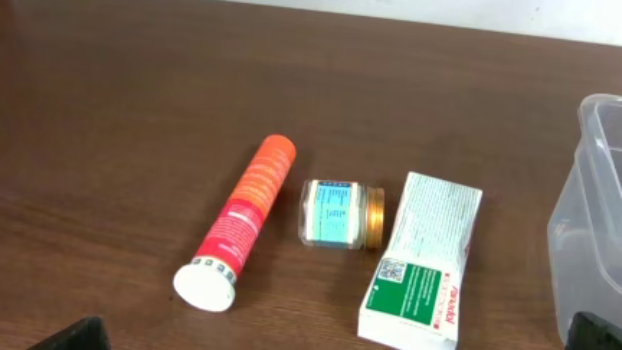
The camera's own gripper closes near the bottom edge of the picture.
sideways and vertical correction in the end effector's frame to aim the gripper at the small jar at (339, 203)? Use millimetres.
left 2 mm, then down 68 mm
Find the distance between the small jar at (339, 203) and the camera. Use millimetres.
284 mm
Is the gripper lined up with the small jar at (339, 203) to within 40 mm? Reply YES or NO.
NO
